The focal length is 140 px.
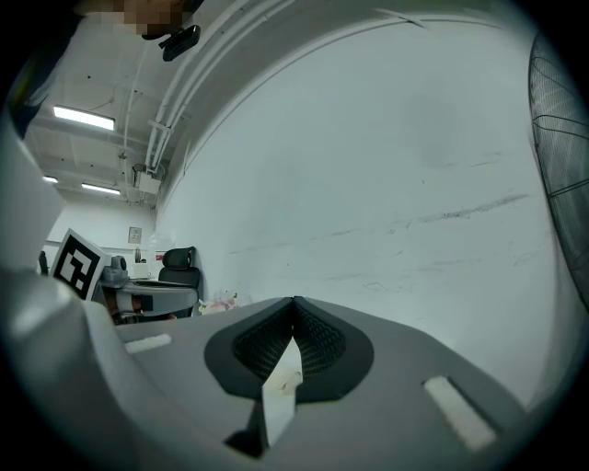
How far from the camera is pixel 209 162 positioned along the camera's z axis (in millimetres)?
900

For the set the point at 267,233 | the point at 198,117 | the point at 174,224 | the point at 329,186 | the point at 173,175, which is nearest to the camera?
the point at 329,186

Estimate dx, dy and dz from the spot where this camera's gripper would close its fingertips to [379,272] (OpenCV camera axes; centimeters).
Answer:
(19.4, 3.7, 16.8)

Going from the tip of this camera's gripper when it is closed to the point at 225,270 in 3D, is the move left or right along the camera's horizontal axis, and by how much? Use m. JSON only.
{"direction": "left", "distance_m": 0.324}

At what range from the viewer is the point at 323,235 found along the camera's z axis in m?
0.36

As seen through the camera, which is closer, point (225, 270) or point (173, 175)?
point (225, 270)

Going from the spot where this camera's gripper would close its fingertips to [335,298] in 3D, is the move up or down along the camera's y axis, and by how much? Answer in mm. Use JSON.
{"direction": "down", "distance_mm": 114}

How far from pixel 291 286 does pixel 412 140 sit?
1.692 feet

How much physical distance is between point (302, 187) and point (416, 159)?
313 mm

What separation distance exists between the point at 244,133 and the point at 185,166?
4.543 ft

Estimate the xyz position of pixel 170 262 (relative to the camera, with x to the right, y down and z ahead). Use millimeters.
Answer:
(-910, 223, 809)

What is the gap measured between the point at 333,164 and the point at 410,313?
416 mm

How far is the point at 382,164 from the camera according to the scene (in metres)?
0.29

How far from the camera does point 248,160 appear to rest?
595mm

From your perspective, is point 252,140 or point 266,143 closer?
point 266,143

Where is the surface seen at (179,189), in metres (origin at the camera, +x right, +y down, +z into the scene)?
(-1.497, -0.558, 1.450)

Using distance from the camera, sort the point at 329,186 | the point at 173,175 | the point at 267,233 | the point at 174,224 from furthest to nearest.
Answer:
the point at 173,175
the point at 174,224
the point at 267,233
the point at 329,186

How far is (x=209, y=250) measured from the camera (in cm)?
71.9

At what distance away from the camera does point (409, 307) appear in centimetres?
22.8

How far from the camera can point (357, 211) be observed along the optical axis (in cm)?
31.6

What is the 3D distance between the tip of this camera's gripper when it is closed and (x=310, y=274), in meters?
0.27

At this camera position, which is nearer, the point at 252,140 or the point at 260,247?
the point at 260,247

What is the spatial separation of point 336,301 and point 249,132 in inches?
33.24

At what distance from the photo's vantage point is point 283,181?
45.4 centimetres

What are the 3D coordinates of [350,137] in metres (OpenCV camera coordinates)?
(0.157, -0.271, 0.338)

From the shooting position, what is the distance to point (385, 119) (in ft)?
0.92

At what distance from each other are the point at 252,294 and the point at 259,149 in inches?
23.87
